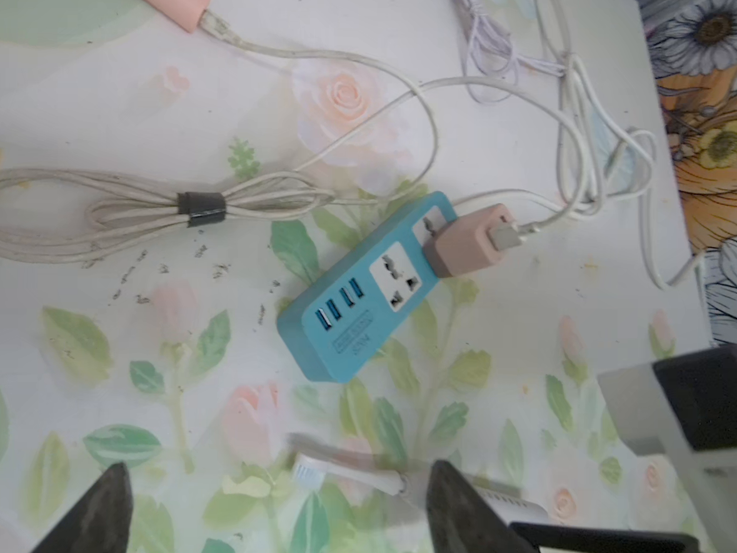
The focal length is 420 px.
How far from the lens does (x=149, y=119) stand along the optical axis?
228 millimetres

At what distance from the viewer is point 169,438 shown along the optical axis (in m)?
0.21

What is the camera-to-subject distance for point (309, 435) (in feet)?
0.88

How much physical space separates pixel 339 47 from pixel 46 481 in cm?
33.3

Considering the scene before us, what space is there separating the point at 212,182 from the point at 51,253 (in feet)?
0.33

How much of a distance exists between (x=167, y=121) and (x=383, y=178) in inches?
6.71

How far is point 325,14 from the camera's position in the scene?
1.086 feet

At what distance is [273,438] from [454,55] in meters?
0.37

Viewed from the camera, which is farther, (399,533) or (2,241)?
(399,533)

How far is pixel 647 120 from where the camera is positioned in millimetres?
669

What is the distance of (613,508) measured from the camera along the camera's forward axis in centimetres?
45.4

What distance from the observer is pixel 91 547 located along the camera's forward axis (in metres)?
0.07

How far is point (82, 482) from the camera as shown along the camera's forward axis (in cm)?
18.5

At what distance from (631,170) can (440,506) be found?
0.62 meters

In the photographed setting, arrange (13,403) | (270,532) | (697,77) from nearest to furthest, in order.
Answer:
(13,403) < (270,532) < (697,77)

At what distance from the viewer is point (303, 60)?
30.9cm

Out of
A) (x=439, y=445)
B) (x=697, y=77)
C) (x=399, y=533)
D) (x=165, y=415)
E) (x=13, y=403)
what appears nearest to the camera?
(x=13, y=403)

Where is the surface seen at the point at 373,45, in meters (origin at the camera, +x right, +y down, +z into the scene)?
(0.002, -0.186, 0.359)

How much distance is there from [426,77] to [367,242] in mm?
182

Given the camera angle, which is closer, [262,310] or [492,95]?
[262,310]

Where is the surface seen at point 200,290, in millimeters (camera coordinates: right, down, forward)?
(-100, 8, 235)

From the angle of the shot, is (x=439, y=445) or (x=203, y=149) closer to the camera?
(x=203, y=149)

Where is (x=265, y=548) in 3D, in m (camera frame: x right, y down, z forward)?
(-0.060, 0.144, 0.240)
